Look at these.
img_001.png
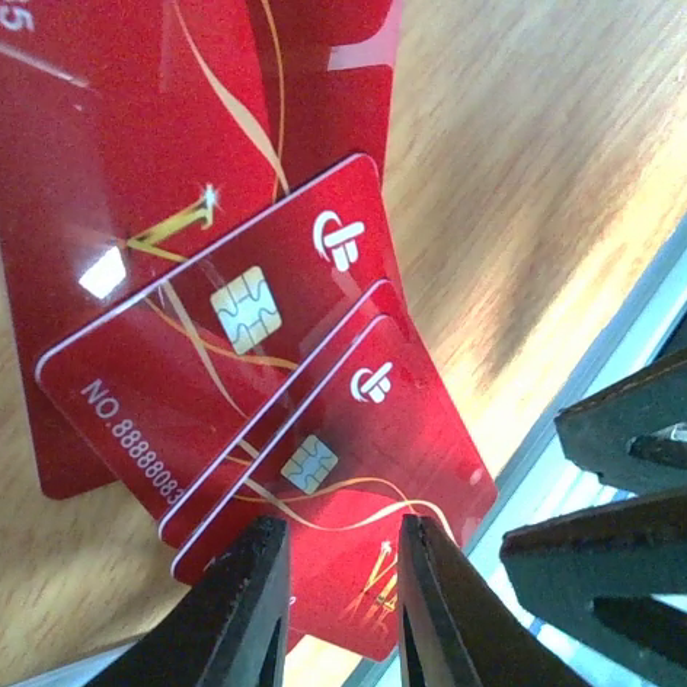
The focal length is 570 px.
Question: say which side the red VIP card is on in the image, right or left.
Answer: left

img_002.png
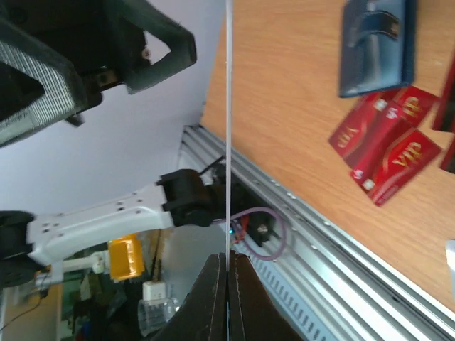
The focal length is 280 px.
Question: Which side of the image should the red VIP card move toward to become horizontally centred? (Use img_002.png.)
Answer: left

